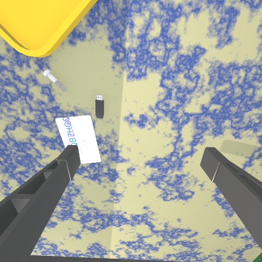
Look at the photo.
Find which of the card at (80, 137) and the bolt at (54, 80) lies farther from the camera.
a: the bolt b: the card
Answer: b
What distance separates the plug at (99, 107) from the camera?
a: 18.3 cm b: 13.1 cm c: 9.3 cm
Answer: a
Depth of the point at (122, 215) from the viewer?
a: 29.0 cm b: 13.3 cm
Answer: a
